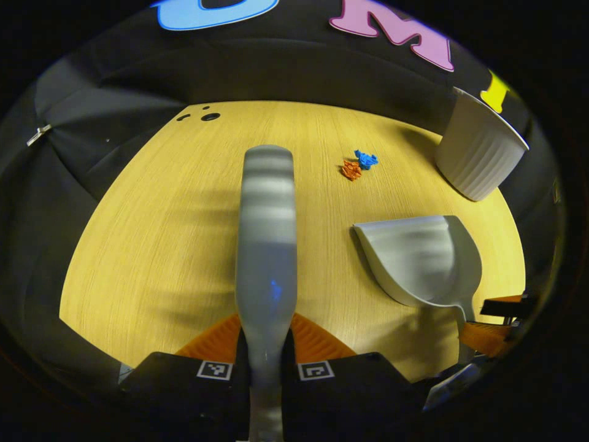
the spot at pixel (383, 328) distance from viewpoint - 18.6 centimeters
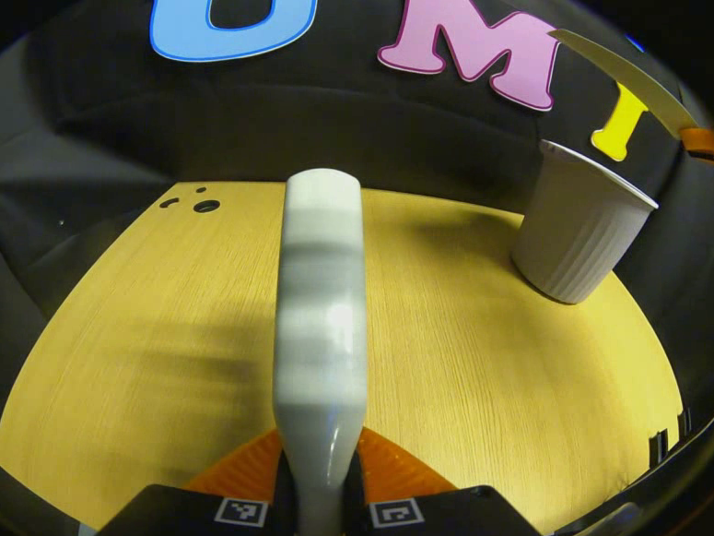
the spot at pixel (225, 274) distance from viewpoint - 36.6 centimeters
